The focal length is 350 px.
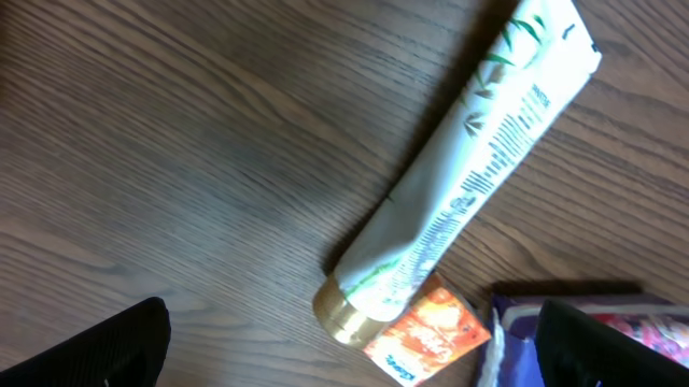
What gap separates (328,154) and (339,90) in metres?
0.038

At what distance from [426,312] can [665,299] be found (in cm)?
18.6

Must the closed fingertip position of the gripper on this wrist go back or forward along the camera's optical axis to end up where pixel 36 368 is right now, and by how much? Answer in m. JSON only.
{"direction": "back", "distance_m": 0.035}

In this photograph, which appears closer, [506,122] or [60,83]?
[506,122]

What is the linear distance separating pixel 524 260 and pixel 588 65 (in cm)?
13.1

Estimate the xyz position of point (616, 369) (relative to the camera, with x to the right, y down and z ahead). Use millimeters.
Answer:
(49, 32, 62)

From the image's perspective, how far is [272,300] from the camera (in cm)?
25.4

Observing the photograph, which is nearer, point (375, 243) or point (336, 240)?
point (375, 243)

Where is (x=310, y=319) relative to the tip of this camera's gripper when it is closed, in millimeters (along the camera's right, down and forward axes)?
(-26, 60, 166)

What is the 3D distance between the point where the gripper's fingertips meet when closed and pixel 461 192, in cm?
10.1

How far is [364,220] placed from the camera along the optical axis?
0.752ft

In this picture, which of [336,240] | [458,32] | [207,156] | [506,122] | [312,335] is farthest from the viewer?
[312,335]

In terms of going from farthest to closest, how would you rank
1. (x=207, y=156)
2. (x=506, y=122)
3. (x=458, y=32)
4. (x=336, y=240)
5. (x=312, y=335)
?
(x=312, y=335)
(x=336, y=240)
(x=207, y=156)
(x=458, y=32)
(x=506, y=122)

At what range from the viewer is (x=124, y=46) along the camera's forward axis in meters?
0.188

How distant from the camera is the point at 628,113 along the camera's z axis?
0.205m

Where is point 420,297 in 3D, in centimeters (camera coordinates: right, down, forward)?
(4.9, 6.8, 23.0)

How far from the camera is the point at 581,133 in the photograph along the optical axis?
209 millimetres

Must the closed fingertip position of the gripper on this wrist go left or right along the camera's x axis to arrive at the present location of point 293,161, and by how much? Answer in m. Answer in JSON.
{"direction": "left", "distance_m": 0.031}

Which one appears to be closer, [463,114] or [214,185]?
[463,114]

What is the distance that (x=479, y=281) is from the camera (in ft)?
0.817

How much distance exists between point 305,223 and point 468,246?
112 millimetres

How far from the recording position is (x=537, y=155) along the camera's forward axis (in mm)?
214

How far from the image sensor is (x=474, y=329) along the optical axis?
23.1 centimetres

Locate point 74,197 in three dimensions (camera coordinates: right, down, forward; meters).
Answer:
(-0.173, 0.002, 0.221)

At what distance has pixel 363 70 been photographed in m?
0.194

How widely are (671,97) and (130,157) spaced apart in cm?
32.2

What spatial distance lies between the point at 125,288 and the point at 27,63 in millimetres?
152
